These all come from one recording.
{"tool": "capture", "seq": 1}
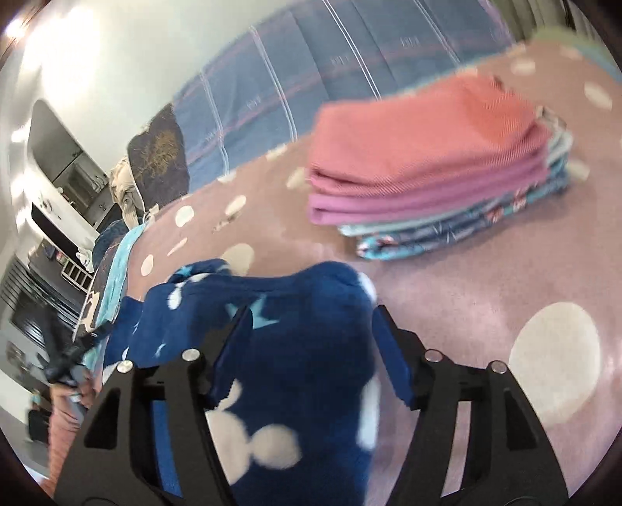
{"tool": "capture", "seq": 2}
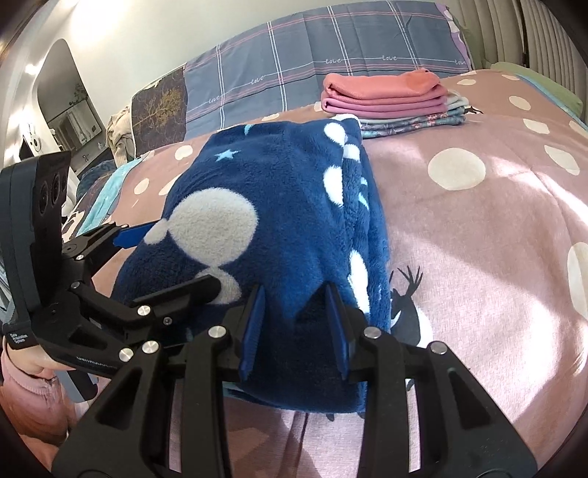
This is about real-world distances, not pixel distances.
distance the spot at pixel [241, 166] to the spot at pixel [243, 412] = 7.2 inches
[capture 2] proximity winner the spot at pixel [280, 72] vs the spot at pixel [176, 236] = the spot at pixel [176, 236]
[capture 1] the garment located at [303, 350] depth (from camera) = 5.0 inches
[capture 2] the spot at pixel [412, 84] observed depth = 9.7 inches
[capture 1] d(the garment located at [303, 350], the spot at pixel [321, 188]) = 3.9 inches
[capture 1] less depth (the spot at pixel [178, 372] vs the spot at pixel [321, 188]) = the spot at pixel [178, 372]
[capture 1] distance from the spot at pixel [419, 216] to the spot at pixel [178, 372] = 6.0 inches
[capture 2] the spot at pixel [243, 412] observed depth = 4.6 inches
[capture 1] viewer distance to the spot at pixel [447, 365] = 2.6 inches
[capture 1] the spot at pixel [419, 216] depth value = 5.6 inches
